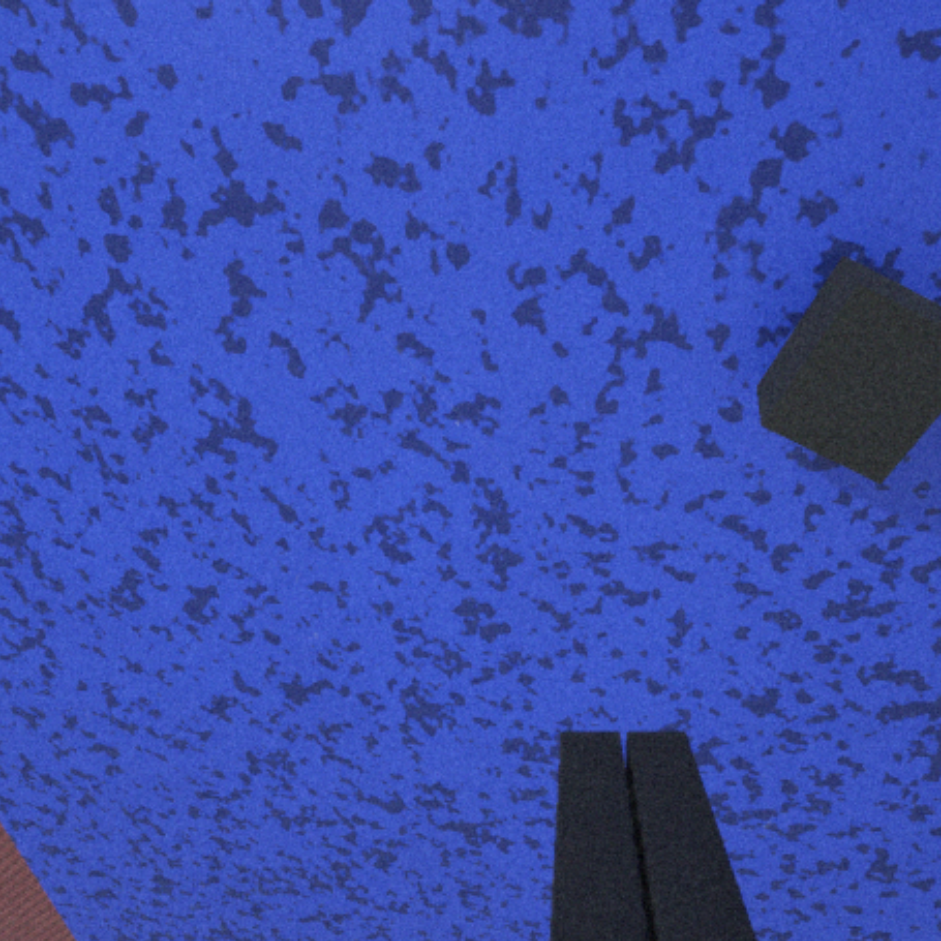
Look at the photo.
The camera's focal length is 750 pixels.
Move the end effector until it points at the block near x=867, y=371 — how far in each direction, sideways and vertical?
Adjust 6.9 cm to the right and 4.7 cm up.
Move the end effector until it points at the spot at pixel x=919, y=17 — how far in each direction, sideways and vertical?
Adjust 7.3 cm to the right and 12.6 cm up.
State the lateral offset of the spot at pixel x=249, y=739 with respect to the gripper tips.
About 15.7 cm to the left, I think.
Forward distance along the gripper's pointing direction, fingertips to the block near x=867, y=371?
About 9.9 cm along the axis.
